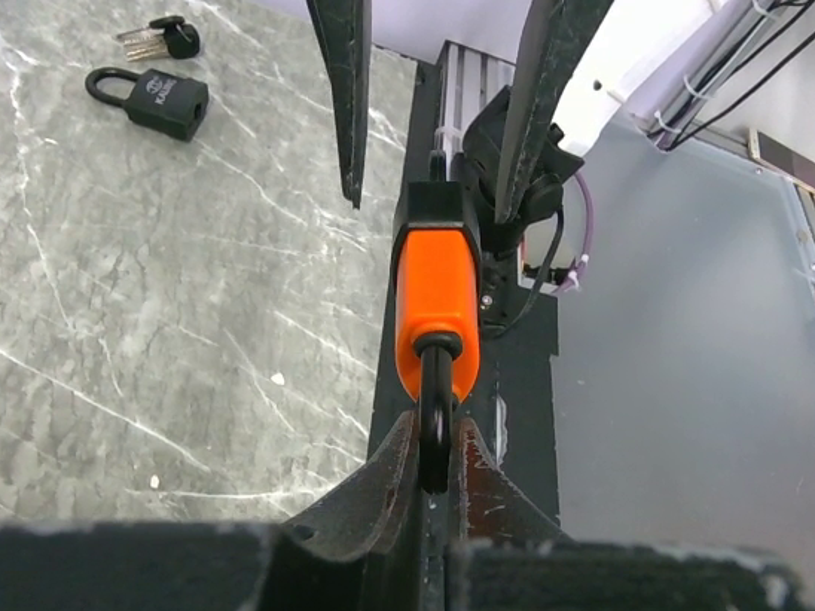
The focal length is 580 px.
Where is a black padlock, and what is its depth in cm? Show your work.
Pixel: (165, 103)
Opposite edges: (89, 73), (202, 115)
Span in the image = √((202 − 89)² + (115 − 73)²) = 121 px
True span ≈ 9.7 cm
Distance from the camera = focal length × true span ÷ span in the image = 580 × 9.7 ÷ 121 = 46.5 cm
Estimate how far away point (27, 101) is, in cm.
45.8
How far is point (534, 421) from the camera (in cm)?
48.9
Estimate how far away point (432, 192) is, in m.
0.144
